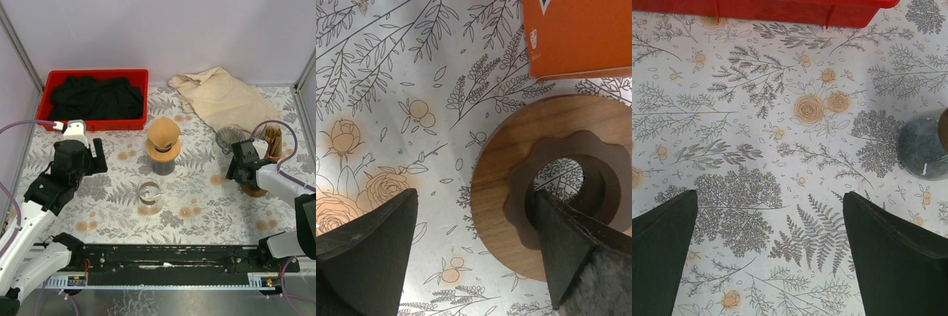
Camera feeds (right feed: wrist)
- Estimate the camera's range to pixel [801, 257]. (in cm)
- Around 33.7 cm
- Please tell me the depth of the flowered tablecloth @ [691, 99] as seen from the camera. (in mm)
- Around 353 mm
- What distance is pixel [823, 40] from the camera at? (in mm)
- Around 392 mm
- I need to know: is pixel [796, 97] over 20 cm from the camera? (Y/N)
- Y
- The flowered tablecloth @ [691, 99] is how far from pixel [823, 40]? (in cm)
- Around 19.5 cm
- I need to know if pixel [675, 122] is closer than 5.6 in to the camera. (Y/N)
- N
